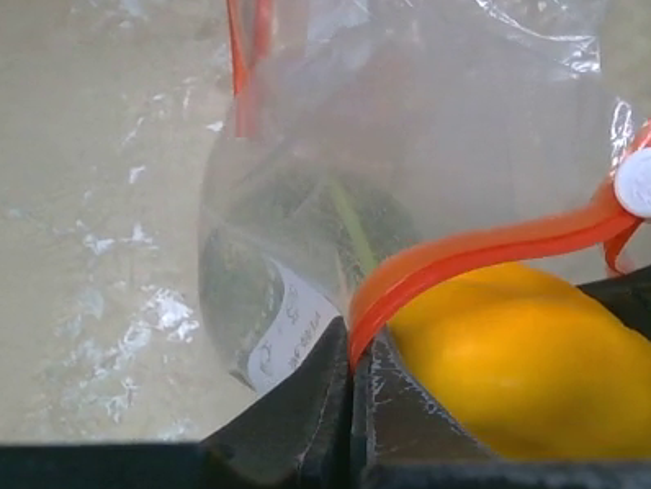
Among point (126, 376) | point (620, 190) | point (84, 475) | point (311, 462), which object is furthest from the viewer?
point (126, 376)

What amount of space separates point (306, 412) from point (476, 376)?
0.054 m

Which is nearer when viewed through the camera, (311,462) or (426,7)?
(311,462)

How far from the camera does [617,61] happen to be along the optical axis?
0.419 meters

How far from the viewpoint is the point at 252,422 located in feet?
0.285

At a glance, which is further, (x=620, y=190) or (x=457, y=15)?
(x=457, y=15)

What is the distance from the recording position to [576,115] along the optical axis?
41.6cm

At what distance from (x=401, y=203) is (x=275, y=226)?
0.081 meters

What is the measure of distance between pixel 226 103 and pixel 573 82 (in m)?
0.234

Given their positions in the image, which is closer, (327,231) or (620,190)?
(620,190)

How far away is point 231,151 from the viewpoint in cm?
41.4

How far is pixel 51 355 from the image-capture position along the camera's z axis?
403mm

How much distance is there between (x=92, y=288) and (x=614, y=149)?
1.148ft

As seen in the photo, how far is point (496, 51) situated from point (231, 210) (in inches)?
8.13

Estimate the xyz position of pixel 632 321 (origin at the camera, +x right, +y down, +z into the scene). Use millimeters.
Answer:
(92, 23, 182)

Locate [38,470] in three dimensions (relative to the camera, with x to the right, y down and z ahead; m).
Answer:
(-0.014, 0.011, 0.034)

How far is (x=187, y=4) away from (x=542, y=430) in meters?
0.376

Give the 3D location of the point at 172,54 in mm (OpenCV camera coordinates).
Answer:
(-98, -123, 420)

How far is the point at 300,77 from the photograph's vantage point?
416mm

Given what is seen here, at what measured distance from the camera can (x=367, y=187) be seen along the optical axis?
409 millimetres

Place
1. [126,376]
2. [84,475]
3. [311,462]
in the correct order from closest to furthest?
[84,475]
[311,462]
[126,376]

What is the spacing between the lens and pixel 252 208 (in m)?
0.409

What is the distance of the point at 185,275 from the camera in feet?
1.336
